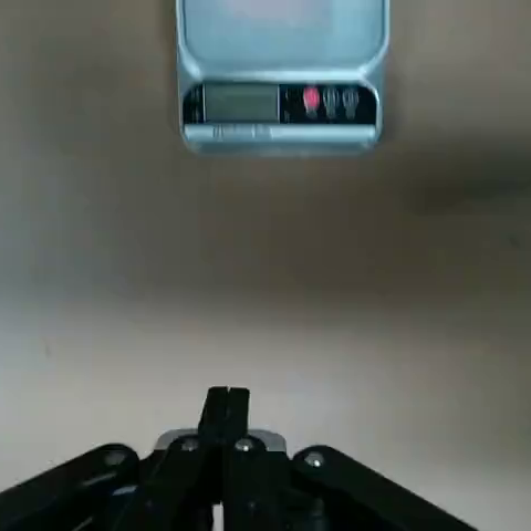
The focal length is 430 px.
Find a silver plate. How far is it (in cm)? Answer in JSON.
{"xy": [274, 41], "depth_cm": 29.2}
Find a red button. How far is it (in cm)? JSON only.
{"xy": [311, 94], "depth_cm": 31.2}
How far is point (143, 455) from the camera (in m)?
0.364
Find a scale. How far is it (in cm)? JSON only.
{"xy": [281, 76], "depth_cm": 30.9}
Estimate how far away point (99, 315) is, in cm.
34.3
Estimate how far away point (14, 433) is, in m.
0.353
